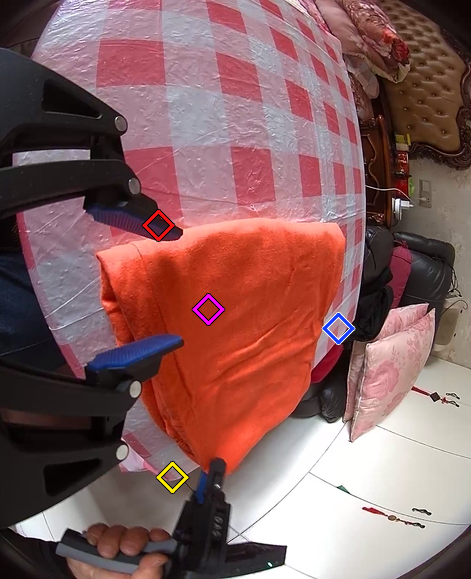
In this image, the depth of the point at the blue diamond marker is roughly four hundred seventy-eight millimetres.
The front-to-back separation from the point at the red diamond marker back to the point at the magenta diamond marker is seventy-two millimetres.
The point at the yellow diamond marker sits two hundred twenty-eight millimetres from the camera.
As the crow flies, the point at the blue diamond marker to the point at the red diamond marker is four hundred ninety-two millimetres.
